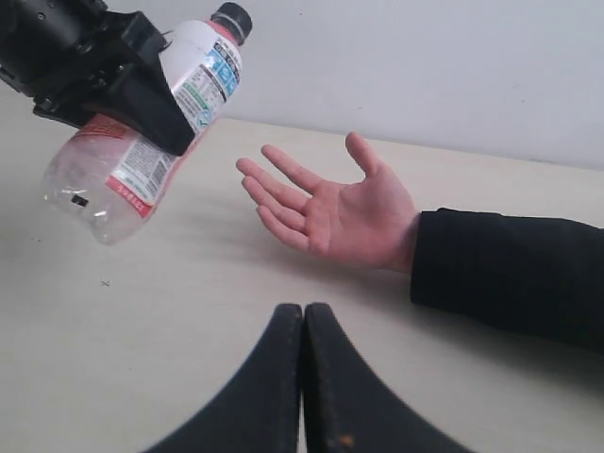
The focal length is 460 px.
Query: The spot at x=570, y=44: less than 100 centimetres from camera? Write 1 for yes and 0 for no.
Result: 1
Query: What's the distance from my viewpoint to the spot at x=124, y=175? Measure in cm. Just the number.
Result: 26.2
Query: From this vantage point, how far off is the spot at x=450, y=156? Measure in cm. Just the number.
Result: 66.0
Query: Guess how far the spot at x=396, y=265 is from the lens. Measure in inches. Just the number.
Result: 15.2
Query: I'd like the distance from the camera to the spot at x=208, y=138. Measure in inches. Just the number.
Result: 27.1
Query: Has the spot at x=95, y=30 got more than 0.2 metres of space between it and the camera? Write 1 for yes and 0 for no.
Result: 1
